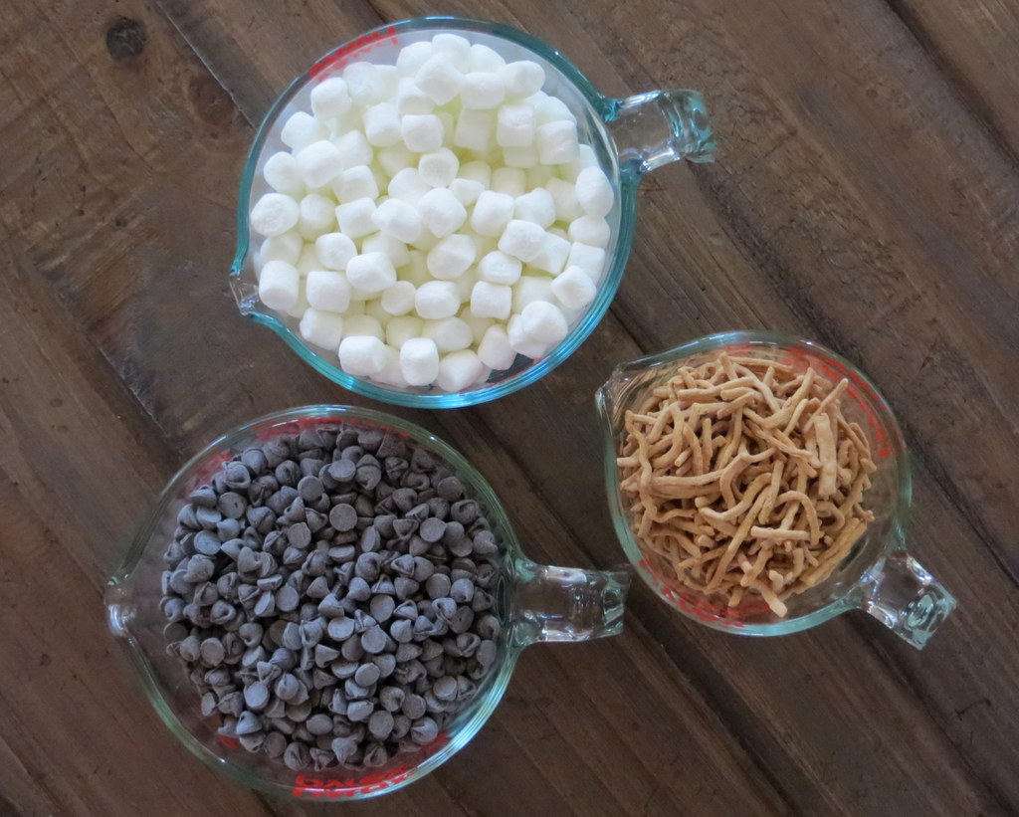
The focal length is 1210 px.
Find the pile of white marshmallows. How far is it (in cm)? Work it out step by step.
Position in the image: (434, 217)
Endpoints: (260, 288), (593, 153)
Span in the image = sqrt((593 - 260)^2 + (288 - 153)^2) = 359 px
True span ≈ 10.5 cm
Depth = focal length * true span / span in the image = 1210 * 10.5 / 359 = 35.4 cm
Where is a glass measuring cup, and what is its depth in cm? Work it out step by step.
Position in the image: (512, 593)
Endpoints: (113, 626), (623, 601)
Span in the image = sqrt((623 - 113)^2 + (626 - 601)^2) = 511 px
True span ≈ 15.8 cm
Depth = focal length * true span / span in the image = 1210 * 15.8 / 511 = 37.4 cm
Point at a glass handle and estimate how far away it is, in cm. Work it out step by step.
Position in the image: (567, 602)
Endpoints: (512, 605), (625, 598)
Span in the image = sqrt((625 - 512)^2 + (605 - 598)^2) = 113 px
True span ≈ 3.4 cm
Depth = focal length * true span / span in the image = 1210 * 3.4 / 113 = 36.4 cm
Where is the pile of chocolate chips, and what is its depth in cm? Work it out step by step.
Position in the image: (333, 595)
Endpoints: (327, 766), (333, 427)
Span in the image = sqrt((333 - 327)^2 + (766 - 427)^2) = 339 px
True span ≈ 10.0 cm
Depth = focal length * true span / span in the image = 1210 * 10.0 / 339 = 35.7 cm
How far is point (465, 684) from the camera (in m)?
0.362
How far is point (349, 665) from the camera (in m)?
0.351
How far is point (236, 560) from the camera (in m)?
0.357
